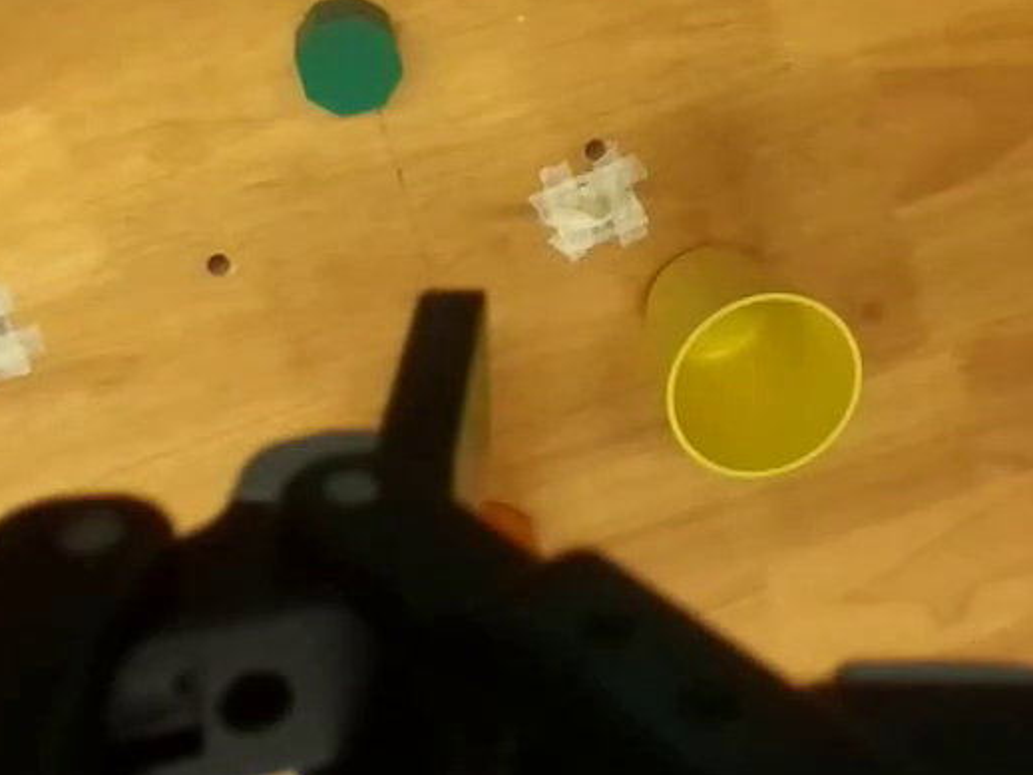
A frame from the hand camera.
<question>Give me the width of the yellow cup, please. Roughly is fine. Use a full sentence.</question>
<answer>A grasp on the yellow cup requires a jaw opening of about 91 mm.</answer>
<question>Distance of the yellow cup from the lens? Roughly is fine. Use a full sentence.</question>
<answer>The distance from the camera to the yellow cup is 637 mm.</answer>
